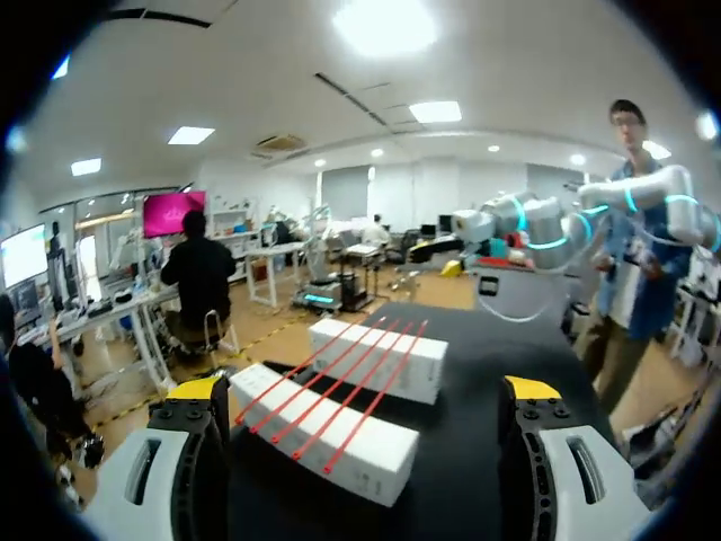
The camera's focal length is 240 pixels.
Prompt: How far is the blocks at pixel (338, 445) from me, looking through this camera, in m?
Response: 0.206 m.

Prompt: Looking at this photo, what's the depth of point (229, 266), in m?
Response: 1.483 m.

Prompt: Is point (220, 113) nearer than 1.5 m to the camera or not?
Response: No.

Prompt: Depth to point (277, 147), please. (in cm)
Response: 376.4 cm.

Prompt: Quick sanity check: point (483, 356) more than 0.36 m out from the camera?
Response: Yes.

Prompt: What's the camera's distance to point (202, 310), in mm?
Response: 1254 mm.

